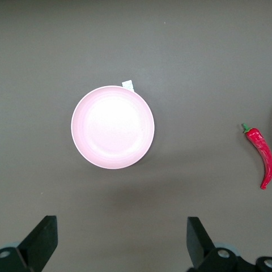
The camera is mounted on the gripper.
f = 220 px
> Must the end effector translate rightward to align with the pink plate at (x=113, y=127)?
no
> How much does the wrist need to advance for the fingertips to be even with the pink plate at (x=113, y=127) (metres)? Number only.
0.38
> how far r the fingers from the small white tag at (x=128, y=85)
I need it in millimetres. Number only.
416
